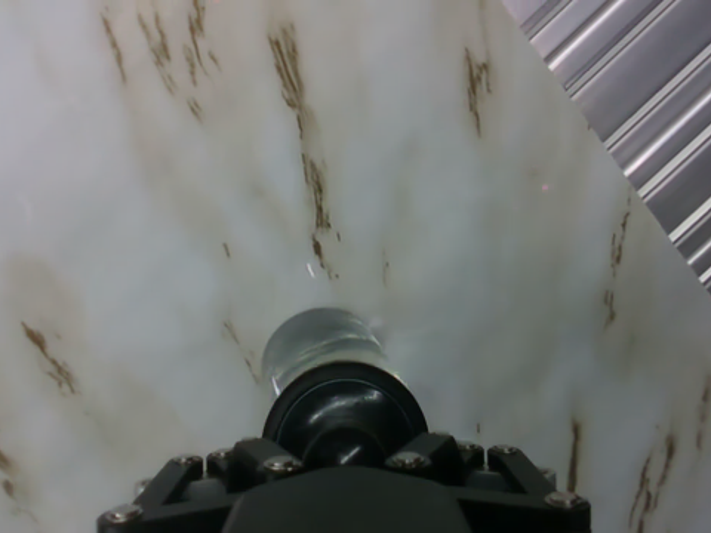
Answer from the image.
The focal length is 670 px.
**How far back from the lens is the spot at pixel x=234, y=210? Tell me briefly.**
Maybe 13.0 inches.

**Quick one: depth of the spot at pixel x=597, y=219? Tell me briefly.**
About 15.0 inches from the camera.

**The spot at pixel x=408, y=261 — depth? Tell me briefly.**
Close to 14.3 inches.

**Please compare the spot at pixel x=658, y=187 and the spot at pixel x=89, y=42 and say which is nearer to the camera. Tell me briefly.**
The spot at pixel x=89, y=42 is nearer the lens.

